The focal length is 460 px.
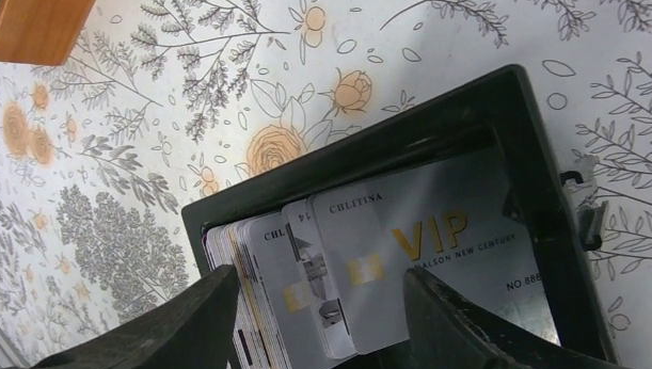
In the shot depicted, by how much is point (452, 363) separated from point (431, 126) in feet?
0.205

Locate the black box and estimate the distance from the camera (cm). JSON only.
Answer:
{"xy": [352, 150], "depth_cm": 13.8}

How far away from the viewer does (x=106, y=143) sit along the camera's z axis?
1.037ft

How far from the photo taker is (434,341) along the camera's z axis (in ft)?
0.343

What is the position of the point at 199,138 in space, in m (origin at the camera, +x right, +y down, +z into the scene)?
(-0.073, -0.026, 0.266)

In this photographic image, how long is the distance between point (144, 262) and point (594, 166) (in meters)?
0.271

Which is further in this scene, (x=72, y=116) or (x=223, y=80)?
(x=72, y=116)

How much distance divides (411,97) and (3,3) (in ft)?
0.793

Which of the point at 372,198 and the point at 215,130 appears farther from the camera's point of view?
the point at 215,130

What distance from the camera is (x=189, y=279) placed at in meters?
0.288

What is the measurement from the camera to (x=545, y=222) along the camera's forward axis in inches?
4.50

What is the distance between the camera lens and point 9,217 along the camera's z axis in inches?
16.38

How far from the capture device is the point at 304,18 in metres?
0.218

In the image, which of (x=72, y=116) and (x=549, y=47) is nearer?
(x=549, y=47)

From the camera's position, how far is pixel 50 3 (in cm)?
28.4

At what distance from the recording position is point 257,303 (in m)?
0.145

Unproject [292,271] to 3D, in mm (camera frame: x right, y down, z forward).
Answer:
(-11, 28, 146)

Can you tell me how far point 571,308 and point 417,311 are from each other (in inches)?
1.50
